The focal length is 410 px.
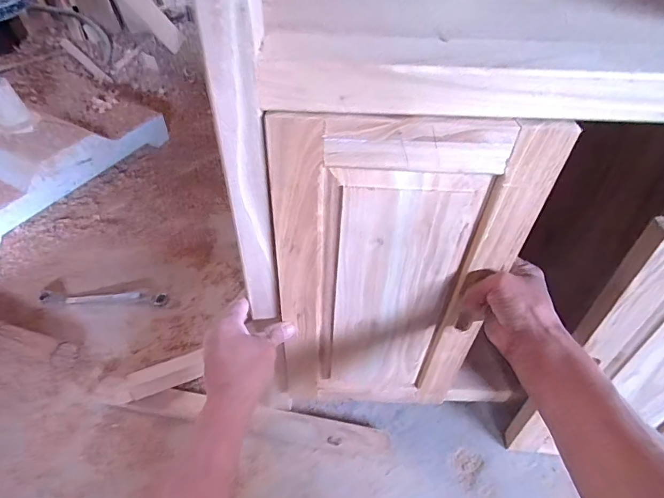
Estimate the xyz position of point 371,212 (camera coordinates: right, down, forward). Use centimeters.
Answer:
(3.6, -3.4, 38.0)

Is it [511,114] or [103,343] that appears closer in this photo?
[511,114]

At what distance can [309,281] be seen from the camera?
454 millimetres

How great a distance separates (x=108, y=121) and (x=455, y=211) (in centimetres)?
112.7

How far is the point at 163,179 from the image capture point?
1.142 m

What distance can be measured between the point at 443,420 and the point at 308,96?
63.4 cm

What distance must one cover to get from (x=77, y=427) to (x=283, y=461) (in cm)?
36.2

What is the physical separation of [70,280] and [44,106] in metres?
0.606

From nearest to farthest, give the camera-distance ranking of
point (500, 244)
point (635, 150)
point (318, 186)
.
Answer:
point (318, 186), point (500, 244), point (635, 150)

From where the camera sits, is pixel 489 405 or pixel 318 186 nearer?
pixel 318 186

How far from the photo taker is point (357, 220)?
15.23 inches

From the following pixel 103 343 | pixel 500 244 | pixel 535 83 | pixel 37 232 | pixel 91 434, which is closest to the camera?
pixel 535 83

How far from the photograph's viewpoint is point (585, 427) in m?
0.340

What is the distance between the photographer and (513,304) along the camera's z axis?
396 millimetres

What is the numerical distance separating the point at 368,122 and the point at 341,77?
1.50 inches

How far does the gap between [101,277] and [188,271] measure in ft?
0.631

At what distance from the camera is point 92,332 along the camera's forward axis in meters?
0.825

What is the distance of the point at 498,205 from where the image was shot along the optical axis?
369 millimetres

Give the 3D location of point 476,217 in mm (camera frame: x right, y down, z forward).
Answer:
(136, -30, 389)

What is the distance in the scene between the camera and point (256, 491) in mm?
650

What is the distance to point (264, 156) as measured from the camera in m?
0.343

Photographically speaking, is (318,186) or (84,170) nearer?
(318,186)

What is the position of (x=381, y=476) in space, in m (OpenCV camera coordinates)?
(0.078, 0.357, 0.649)
